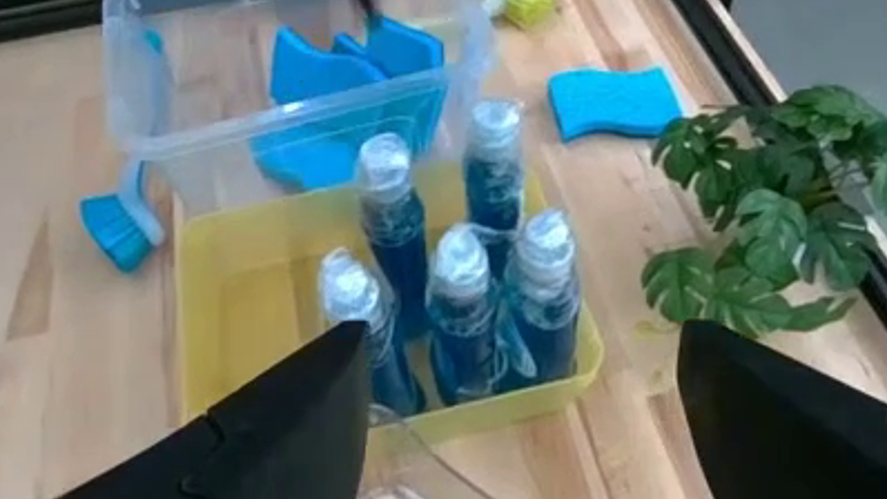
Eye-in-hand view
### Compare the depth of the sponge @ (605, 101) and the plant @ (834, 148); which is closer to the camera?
plant

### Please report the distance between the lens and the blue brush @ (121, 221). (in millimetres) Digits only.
553

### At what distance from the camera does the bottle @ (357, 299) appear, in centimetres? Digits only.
35.6

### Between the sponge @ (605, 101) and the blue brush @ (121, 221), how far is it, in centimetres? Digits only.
40.4

